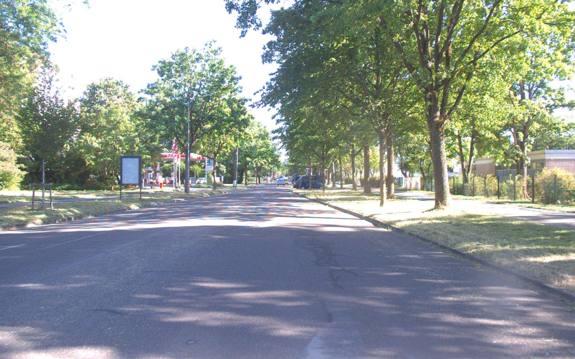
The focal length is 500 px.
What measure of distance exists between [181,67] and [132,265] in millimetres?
39332

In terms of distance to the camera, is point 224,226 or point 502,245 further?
point 224,226

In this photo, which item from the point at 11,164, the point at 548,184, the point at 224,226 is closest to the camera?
the point at 224,226

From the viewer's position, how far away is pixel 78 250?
10.7 meters

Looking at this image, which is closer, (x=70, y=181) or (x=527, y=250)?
(x=527, y=250)

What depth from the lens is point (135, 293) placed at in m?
6.60

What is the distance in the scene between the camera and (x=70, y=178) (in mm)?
65707

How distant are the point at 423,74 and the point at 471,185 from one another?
2486 cm

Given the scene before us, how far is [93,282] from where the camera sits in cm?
718

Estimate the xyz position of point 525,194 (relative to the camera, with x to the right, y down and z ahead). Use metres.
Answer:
(15.99, 0.94, 33.38)

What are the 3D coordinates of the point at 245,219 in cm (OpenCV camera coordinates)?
(-156, 141, 1862)

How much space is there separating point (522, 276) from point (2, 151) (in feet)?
131

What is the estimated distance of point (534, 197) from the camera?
101 feet

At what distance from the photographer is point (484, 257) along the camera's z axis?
9677 mm

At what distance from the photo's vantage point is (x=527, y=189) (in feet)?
97.1

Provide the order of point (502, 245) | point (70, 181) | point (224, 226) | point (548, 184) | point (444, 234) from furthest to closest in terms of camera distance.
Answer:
point (70, 181) > point (548, 184) > point (224, 226) > point (444, 234) > point (502, 245)

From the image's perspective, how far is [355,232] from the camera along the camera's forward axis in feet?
48.8

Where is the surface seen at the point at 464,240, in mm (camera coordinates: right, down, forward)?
(4112, 1358, 11534)

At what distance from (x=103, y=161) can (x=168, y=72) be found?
19.0 m

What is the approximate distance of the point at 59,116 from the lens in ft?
71.6

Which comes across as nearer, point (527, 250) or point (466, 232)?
point (527, 250)

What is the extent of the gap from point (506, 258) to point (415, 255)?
5.98 ft

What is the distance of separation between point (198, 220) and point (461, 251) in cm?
995
